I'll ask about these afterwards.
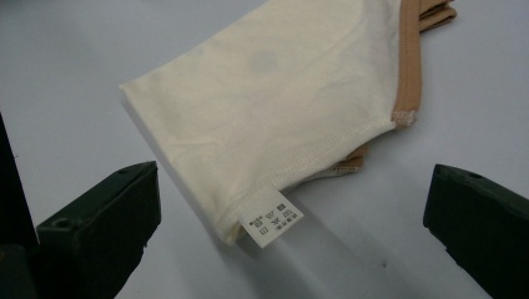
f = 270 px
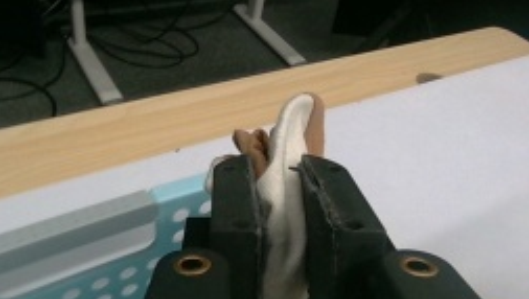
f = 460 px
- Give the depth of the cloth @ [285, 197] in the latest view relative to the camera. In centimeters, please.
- Estimated at 10 cm.
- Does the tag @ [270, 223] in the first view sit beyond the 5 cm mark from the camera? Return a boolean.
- True
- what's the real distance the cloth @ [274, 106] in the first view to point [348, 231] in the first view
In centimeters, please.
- My estimate is 8 cm.
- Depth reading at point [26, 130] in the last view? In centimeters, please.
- Looks like 38 cm.
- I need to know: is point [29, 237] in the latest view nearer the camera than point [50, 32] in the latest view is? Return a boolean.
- True
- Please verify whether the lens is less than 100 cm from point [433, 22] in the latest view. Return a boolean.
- False
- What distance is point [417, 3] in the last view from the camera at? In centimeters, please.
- Close to 162 cm.
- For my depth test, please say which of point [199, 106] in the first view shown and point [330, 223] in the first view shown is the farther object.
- Looks like point [199, 106] in the first view shown.
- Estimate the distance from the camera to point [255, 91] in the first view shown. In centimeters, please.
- The camera is 17 cm from point [255, 91] in the first view shown.
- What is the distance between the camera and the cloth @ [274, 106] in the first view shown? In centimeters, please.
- About 16 cm from the camera.
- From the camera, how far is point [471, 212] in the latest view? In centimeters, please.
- Roughly 38 cm from the viewpoint.
